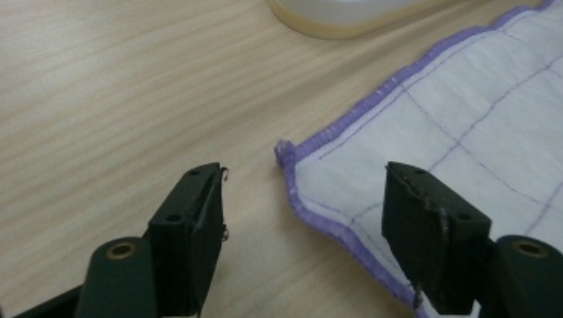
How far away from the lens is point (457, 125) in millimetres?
166

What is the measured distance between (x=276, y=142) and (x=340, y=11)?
0.080 metres

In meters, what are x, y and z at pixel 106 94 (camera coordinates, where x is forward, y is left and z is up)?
(0.152, 0.080, 0.030)

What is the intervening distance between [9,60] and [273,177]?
0.447 feet

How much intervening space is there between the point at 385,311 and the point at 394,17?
0.164m

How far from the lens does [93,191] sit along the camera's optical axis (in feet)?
0.419

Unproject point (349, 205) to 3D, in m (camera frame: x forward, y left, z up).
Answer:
(0.137, -0.028, -0.019)

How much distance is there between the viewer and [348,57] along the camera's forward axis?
18.2 centimetres

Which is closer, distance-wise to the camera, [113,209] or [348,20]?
[113,209]

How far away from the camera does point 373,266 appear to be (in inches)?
4.85

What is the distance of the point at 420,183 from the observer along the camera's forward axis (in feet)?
0.282

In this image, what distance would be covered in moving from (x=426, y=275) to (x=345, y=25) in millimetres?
144

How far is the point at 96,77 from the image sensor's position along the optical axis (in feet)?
0.511

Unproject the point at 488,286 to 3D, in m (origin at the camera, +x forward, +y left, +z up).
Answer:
(0.067, -0.042, -0.026)

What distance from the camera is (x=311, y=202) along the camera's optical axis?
0.446 ft

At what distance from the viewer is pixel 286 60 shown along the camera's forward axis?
0.176 m

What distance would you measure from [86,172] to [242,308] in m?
0.080

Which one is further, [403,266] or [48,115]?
[48,115]

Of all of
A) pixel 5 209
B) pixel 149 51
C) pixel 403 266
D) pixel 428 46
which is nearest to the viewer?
pixel 403 266

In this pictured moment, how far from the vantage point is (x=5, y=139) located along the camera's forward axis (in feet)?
0.441

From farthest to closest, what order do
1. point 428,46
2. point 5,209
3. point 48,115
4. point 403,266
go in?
1. point 428,46
2. point 48,115
3. point 5,209
4. point 403,266

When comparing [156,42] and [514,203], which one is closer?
[514,203]

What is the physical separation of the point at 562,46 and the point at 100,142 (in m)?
0.266
